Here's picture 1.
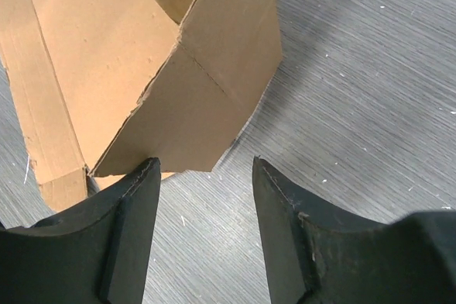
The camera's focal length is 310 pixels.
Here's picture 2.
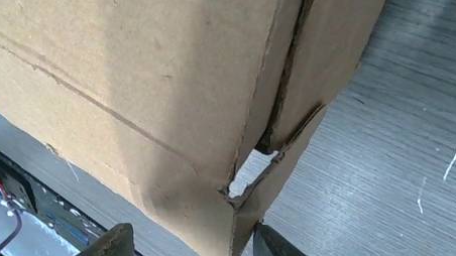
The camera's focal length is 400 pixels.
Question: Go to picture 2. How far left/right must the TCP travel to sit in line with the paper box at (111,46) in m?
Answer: left 0.018 metres

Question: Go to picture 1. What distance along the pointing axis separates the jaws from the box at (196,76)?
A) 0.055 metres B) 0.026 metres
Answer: B

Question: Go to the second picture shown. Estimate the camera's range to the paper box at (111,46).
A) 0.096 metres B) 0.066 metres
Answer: A

